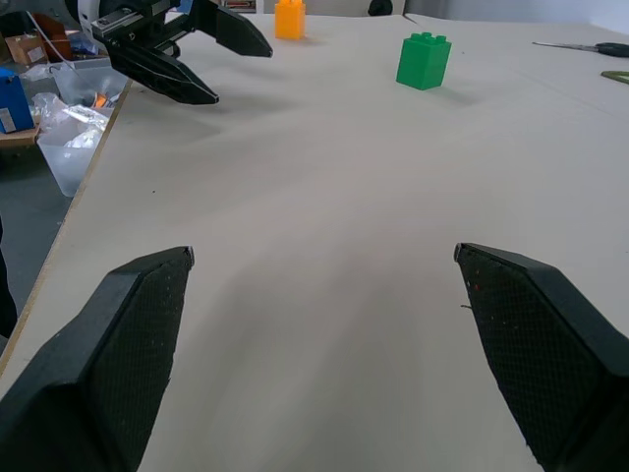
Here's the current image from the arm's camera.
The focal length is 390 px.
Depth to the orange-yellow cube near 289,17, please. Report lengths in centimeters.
It's about 47.6 centimeters away.
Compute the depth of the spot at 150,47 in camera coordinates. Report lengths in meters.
That's 0.270 meters.
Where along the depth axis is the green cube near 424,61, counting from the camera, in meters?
About 0.336 meters from the camera.
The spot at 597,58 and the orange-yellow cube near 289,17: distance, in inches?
Roughly 16.0 inches.
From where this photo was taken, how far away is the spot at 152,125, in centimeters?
25.3 centimeters from the camera.
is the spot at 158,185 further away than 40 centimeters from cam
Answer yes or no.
no
